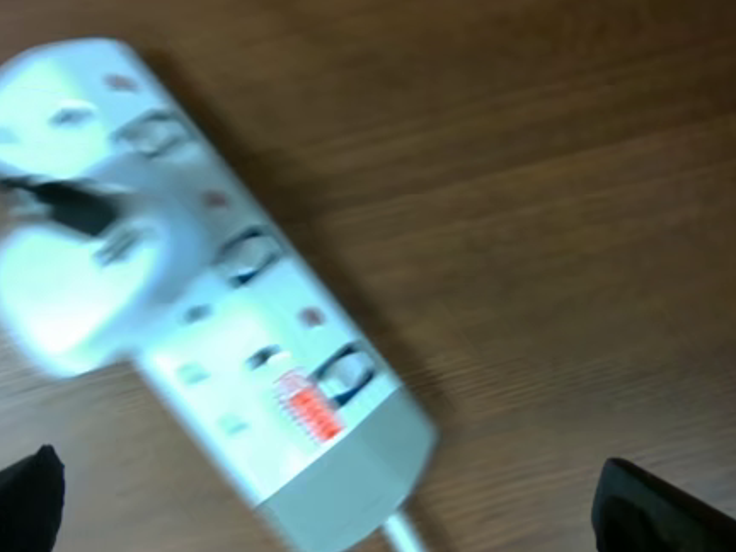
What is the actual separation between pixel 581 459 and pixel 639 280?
7.4cm

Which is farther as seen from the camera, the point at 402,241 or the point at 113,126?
the point at 402,241

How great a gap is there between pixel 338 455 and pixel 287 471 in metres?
0.02

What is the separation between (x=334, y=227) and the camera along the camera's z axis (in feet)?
0.72

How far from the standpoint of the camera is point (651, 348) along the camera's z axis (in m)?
0.22

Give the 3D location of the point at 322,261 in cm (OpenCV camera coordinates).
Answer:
(-1.8, -0.6, 21.8)

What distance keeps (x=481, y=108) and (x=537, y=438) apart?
132mm

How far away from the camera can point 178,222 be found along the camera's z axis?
0.16 m

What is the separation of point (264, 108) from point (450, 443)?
152mm

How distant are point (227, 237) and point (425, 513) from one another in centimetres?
13.2

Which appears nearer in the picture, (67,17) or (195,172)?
(195,172)

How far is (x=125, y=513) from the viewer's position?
0.21 m

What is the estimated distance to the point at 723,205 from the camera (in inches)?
8.89

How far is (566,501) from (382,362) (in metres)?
0.09

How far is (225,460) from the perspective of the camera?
0.19 meters

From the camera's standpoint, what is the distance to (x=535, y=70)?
8.78 inches

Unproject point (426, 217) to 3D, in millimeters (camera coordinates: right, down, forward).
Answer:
(23, -23, 220)

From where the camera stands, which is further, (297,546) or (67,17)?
(67,17)

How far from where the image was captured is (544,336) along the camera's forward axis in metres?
0.22

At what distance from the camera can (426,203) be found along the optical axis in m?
0.22

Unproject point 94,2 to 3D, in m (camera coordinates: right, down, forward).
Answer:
(-0.110, -0.110, 0.215)
